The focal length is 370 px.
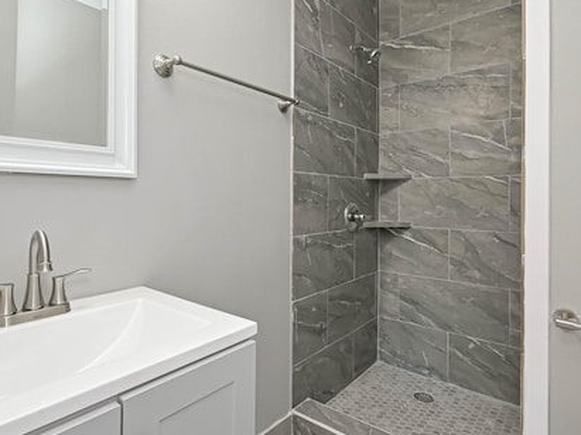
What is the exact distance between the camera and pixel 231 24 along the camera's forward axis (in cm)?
140

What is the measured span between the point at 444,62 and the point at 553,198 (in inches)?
57.5

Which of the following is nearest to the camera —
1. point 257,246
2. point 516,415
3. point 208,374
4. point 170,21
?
point 208,374

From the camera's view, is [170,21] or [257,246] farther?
[257,246]

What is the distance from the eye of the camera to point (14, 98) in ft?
2.91

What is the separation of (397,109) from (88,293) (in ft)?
6.83

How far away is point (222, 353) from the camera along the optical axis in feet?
2.59

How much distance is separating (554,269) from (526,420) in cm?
47

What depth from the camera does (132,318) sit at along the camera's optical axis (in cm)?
99

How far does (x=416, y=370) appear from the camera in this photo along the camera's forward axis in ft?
7.90

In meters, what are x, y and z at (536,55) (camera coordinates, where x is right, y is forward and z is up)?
(0.72, 1.04, 0.47)

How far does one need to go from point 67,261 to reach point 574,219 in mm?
1384

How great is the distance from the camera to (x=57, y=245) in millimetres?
957

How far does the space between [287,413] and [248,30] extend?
171 centimetres

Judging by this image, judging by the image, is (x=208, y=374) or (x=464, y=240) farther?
(x=464, y=240)

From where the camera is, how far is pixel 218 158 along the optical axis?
4.55ft

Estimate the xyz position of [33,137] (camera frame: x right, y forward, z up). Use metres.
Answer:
(-0.65, 0.91, 0.20)

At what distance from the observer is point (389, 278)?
97.6 inches

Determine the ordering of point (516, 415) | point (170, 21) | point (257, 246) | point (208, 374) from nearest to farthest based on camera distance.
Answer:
point (208, 374)
point (170, 21)
point (257, 246)
point (516, 415)

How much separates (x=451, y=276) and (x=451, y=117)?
95 cm

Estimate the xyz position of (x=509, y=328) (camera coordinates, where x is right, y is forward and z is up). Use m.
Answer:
(1.20, 2.07, -0.60)

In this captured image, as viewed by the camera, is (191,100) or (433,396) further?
(433,396)

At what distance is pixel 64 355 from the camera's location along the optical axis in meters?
0.86
